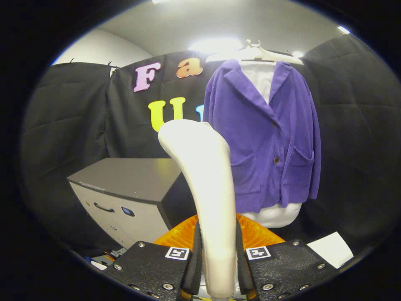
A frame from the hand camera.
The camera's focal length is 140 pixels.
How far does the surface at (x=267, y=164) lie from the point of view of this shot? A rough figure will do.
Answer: 359 millimeters
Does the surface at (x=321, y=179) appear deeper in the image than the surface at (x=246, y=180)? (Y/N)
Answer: Y
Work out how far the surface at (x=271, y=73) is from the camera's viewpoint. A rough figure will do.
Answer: 323 millimeters
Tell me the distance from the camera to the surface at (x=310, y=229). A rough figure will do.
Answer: 555 millimeters
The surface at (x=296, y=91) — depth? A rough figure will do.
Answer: 300 millimeters
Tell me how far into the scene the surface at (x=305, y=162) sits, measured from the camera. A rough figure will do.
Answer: 332 millimeters
